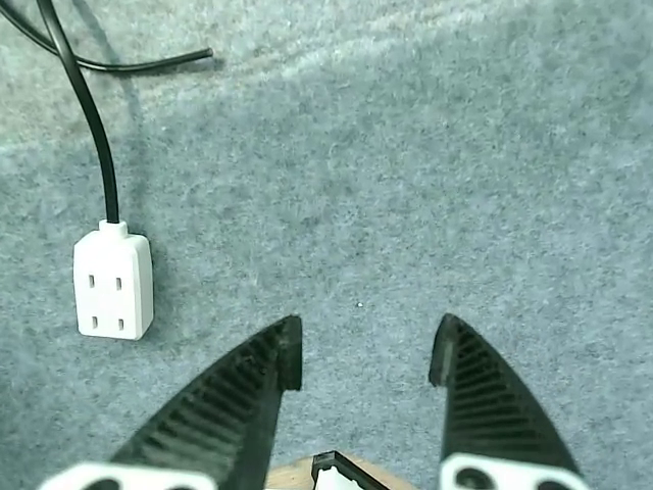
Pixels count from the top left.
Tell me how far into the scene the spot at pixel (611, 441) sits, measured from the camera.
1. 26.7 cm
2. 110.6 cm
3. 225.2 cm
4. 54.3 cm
1.

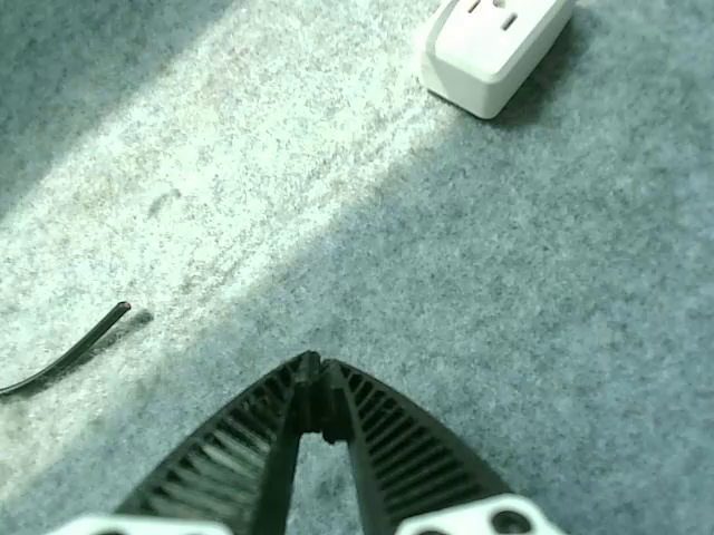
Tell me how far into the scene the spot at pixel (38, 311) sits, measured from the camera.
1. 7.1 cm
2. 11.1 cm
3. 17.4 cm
3.

